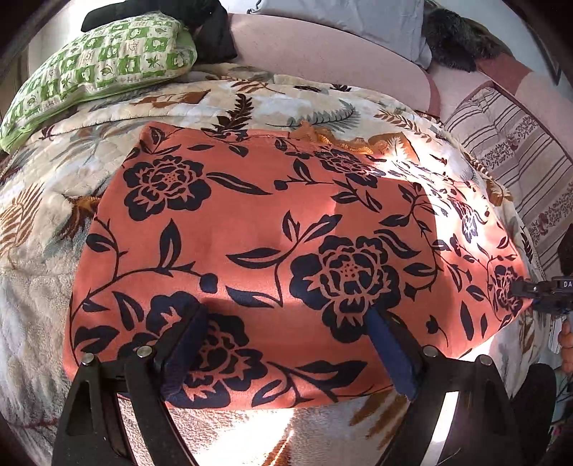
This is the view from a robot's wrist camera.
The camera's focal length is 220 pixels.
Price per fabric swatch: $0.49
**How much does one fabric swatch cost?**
$0.49

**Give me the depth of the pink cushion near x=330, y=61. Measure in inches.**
15.6 inches

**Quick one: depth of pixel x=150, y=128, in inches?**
6.7 inches

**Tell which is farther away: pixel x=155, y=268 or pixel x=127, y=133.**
pixel x=127, y=133

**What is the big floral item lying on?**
A cream fabric with a leaf print

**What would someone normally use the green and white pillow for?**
Resting or supporting the head

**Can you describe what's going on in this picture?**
A reddish-orange cloth item with a dark floral pattern lies across a cream surface printed with leaves, with dark gripper fingers at the bottom of the view. Other pillows and fabrics sit around it, including a green and white one at the upper left and a patterned one at the right. Part of another gripper and a hand show at the right edge.

